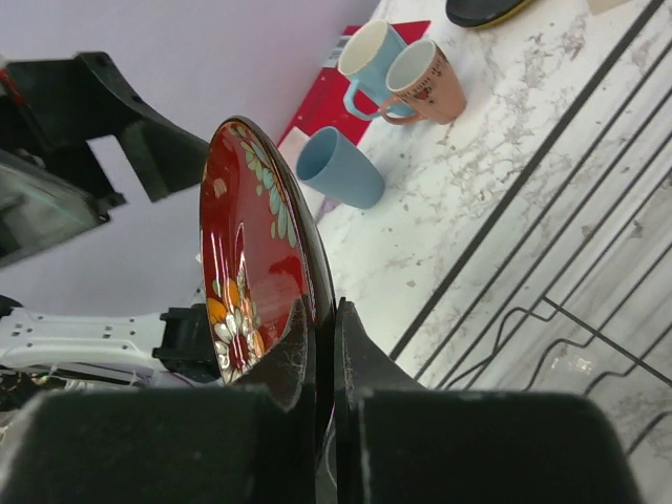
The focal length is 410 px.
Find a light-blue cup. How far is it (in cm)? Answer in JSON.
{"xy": [332, 167], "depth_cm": 48.2}
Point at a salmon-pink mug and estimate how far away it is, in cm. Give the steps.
Location: (421, 81)
Opposite edges: (422, 39), (423, 119)
Size in pixels = √((423 − 422)² + (119 − 39)²) = 80 px
Real size ≈ 8.9 cm
Depth = focal length × real size ÷ size in pixels = 410 × 8.9 ÷ 80 = 45.6 cm
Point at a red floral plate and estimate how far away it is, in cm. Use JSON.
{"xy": [250, 246], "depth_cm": 19.7}
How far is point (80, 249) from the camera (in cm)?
71.2
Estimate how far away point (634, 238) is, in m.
0.317
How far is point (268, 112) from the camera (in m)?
0.797
